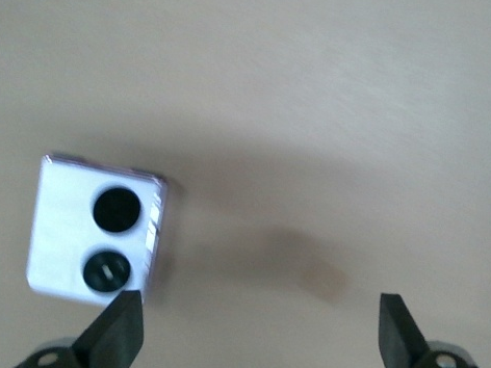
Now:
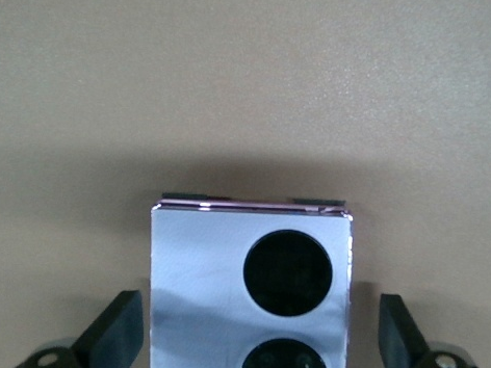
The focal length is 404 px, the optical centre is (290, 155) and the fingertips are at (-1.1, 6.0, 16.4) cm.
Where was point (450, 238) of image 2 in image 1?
[227, 213]
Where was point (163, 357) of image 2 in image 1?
[39, 250]
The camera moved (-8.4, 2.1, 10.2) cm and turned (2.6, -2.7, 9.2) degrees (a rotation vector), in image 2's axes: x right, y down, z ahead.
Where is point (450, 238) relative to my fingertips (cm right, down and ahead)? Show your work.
In image 1: (227, 213)
Lens distortion: small
Without the rotation = (227, 213) rotated by (-2.6, 2.7, -9.2) degrees = (257, 239)
Disparity in x = 257 - 450 = -193 px
Pixels from centre = 257 - 290 = -33 px
Depth = (focal length × move right - pixels from centre × move ahead) / disparity = (404 × (-8.4) - (-33) × 10.2) / (-193) = (-3393.6 - (-336.6)) / (-193) = -3057 / (-193) = 15.8 cm
Right of the camera = (x - centre x) × depth / focal length = (450 - 290) × 15.8 / 404 = 6.3 cm
Down from the camera = (y - centre y) × depth / focal length = (238 - 155) × 15.8 / 404 = 3.2 cm
Offset = (right, down, depth) - fingertips = (6.3, 3.2, 15.8) - (-1.1, 6.0, 16.4) = (7.4, -2.8, -0.6) cm
Is that point where the fingertips would close? no
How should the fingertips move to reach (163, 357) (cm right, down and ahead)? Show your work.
In image 1: (39, 250)
Lens distortion: small
Without the rotation = (39, 250) rotated by (-2.6, 2.7, -9.2) degrees = (81, 304)
Disparity in x = 81 - 163 = -82 px
Pixels from centre = 81 - 290 = -209 px
Depth = (focal length × move right - pixels from centre × move ahead) / disparity = (404 × (-8.4) - (-209) × 10.2) / (-82) = (-3393.6 - (-2131.8)) / (-82) = -1261.8 / (-82) = 15.4 cm
Right of the camera = (x - centre x) × depth / focal length = (163 - 290) × 15.4 / 404 = -4.8 cm
Down from the camera = (y - centre y) × depth / focal length = (357 - 155) × 15.4 / 404 = 7.7 cm
Offset = (right, down, depth) - fingertips = (-4.8, 7.7, 15.4) - (-1.1, 6.0, 16.4) = (-3.7, 1.7, -1.0) cm
Is that point where the fingertips would close? maybe
